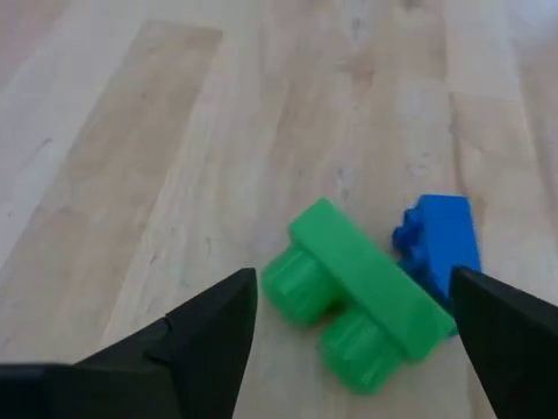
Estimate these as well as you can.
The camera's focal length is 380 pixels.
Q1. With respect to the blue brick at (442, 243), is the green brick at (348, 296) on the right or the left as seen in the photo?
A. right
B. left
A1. B.

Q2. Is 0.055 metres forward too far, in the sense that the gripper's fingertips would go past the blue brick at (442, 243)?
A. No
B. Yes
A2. B.

